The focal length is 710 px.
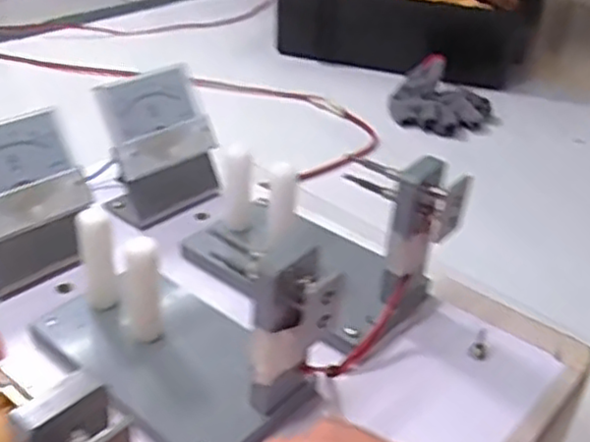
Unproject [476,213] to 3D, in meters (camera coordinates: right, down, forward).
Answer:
(0.151, -0.006, 0.597)

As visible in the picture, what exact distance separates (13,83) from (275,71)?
31.1 centimetres

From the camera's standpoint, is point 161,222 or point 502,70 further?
point 502,70

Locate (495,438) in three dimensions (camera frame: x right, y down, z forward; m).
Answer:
(0.085, 0.093, 0.305)

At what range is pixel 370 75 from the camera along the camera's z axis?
84.9cm

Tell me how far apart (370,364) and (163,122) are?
0.191 meters

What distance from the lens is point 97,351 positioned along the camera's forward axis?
1.049 ft

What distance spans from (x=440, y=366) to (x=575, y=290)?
22.8 cm

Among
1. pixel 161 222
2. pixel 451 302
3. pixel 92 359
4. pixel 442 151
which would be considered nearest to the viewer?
pixel 92 359

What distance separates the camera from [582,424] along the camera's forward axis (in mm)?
402

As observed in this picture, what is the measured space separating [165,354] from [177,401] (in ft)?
0.096

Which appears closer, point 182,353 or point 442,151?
point 182,353

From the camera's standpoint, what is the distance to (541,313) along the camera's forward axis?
0.499 m

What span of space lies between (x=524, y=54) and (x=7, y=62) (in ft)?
1.947

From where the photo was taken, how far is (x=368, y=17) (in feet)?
2.704

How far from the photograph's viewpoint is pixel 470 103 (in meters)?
0.740

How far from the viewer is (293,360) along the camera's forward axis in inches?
11.29

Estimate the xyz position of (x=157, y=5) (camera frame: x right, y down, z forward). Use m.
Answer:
(-0.197, -0.310, 1.011)

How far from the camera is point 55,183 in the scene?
0.365 metres

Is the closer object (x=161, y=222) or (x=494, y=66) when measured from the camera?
(x=161, y=222)

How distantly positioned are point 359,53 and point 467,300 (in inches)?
20.95

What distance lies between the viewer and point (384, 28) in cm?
82.6

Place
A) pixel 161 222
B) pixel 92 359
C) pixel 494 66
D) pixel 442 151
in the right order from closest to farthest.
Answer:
pixel 92 359, pixel 161 222, pixel 442 151, pixel 494 66
